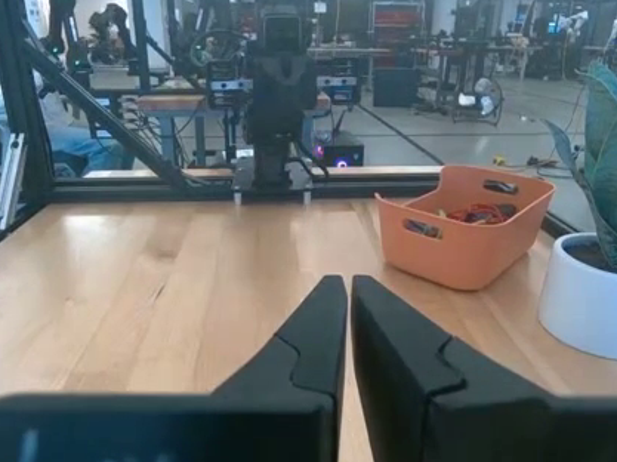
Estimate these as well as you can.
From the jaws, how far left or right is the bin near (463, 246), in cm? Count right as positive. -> 14.9
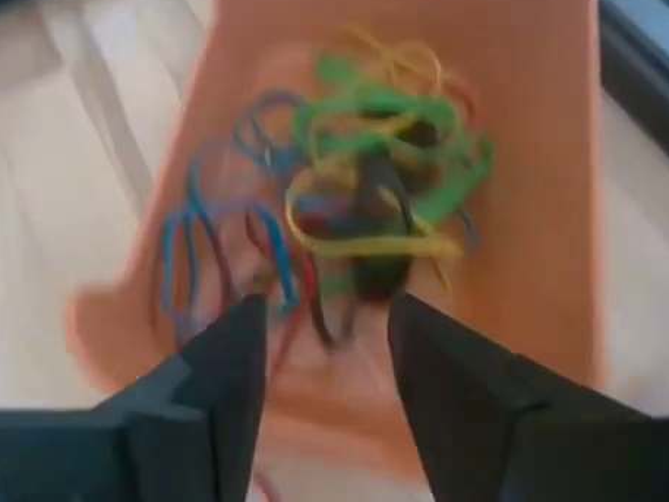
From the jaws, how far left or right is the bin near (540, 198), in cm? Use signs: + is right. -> 8.1
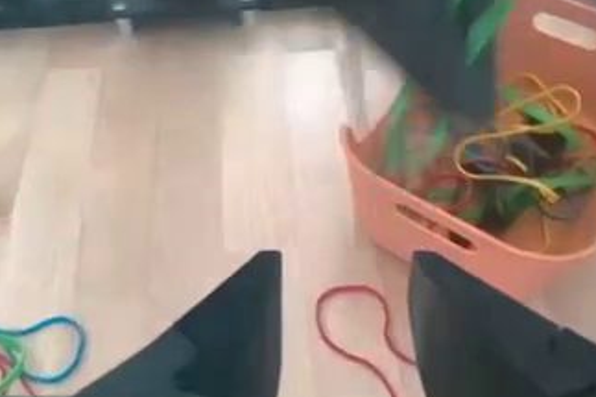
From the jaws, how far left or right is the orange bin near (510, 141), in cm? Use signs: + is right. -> 13.6
